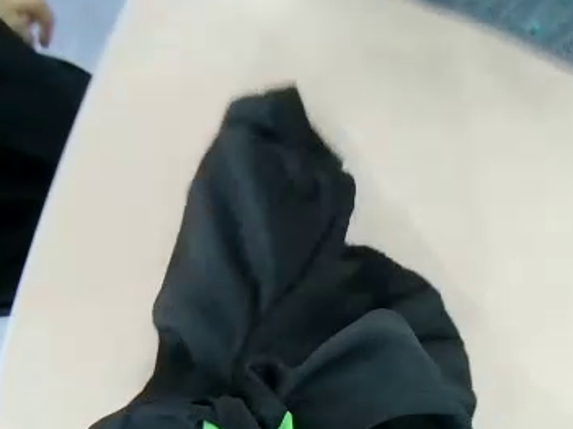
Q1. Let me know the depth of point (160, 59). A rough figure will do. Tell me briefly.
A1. Point (160, 59) is at a depth of 19 inches.

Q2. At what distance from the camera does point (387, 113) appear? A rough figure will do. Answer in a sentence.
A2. The estimated depth of point (387, 113) from the camera is 18 inches.

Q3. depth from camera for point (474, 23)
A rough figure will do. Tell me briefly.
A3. The camera is separated from point (474, 23) by 18 inches.

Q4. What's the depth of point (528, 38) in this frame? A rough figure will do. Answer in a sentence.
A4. The distance from the camera to point (528, 38) comes out to 18 inches.

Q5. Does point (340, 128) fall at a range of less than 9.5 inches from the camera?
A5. No.

